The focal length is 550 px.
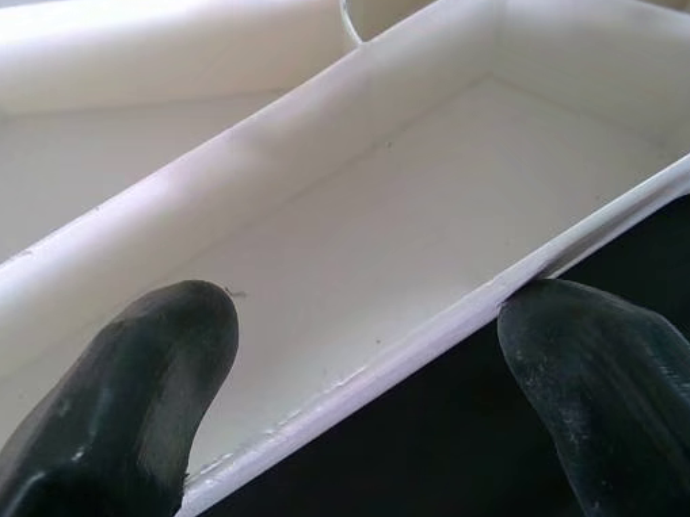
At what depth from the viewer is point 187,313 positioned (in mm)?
80

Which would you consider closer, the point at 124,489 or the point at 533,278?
the point at 124,489

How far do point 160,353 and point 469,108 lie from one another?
128mm

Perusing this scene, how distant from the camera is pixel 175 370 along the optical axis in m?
0.071

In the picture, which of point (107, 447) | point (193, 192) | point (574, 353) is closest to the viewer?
point (107, 447)

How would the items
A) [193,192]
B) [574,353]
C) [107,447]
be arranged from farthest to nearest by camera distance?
[193,192] → [574,353] → [107,447]

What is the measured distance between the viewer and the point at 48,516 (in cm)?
5.1

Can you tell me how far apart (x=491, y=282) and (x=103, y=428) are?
0.230 ft

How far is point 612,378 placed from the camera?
0.070 m

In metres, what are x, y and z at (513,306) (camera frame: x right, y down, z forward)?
(0.028, 0.008, 0.091)

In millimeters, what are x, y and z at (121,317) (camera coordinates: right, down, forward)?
(-31, 8, 76)

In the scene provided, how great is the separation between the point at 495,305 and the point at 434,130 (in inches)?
3.02

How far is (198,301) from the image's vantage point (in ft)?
0.279

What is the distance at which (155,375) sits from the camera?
66 millimetres

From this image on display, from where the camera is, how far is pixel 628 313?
7.0cm

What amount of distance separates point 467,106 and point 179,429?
130 mm

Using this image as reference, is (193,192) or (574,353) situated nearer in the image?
(574,353)

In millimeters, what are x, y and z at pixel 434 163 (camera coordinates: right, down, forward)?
(25, -27, 158)

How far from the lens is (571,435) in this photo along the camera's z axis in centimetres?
7.7

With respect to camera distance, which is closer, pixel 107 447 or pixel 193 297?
pixel 107 447

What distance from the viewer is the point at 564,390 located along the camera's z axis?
0.081 m
